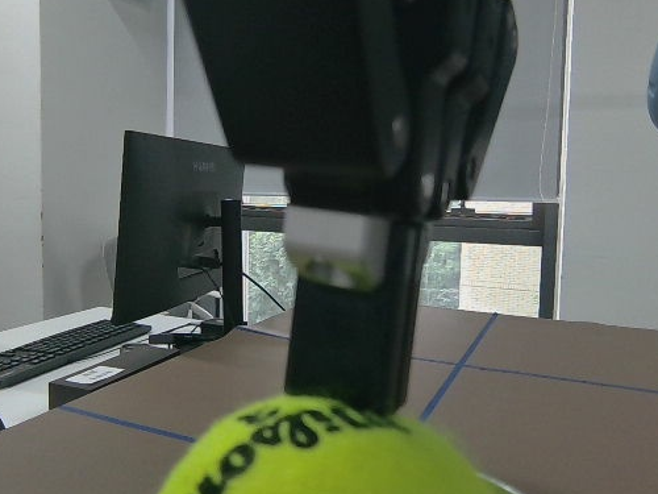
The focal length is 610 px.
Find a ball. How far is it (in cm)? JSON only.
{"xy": [294, 468], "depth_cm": 13.5}
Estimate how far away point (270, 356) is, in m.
0.939
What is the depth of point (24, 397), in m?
1.030
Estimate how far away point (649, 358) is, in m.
0.972
